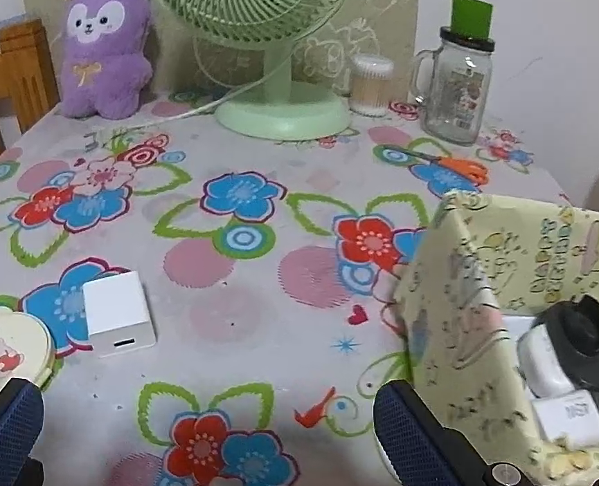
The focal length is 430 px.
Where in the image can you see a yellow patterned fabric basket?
(578, 235)

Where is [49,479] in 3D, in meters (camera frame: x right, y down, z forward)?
(-0.122, 0.122, 0.165)

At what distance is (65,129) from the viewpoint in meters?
0.489

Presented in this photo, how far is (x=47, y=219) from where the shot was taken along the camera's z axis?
33.2 centimetres

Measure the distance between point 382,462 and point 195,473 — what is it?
0.096 m

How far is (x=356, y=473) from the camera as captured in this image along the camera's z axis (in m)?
0.193

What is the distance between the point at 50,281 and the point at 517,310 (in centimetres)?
33.4

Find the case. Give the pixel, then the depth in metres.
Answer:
(0, 356), 0.208 metres

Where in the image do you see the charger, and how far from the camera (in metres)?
(119,316), 0.229 metres

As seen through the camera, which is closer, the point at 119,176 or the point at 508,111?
the point at 119,176

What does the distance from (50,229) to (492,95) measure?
0.649m

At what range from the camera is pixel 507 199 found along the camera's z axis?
220 mm

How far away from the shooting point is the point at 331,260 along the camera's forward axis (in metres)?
0.320

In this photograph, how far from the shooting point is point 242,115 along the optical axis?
19.08 inches

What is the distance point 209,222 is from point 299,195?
0.088m

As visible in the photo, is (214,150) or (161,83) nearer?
(214,150)

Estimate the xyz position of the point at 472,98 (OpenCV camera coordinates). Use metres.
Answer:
(0.219, -0.175, 0.475)

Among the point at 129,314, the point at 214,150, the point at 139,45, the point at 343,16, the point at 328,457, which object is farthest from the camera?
the point at 343,16

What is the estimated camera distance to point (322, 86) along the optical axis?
61.2 centimetres

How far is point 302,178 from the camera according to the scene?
1.347ft
